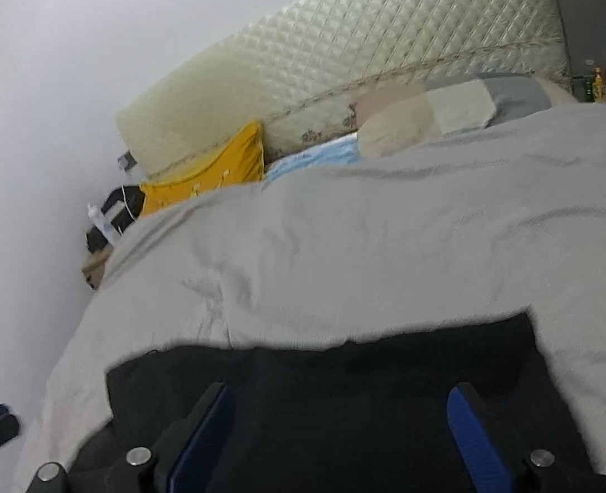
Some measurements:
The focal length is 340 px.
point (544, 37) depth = 75.3 centimeters
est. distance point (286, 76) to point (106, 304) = 96.2 centimeters
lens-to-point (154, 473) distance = 6.3 centimeters
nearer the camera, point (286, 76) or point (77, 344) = point (77, 344)
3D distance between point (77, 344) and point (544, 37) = 180.0 centimeters
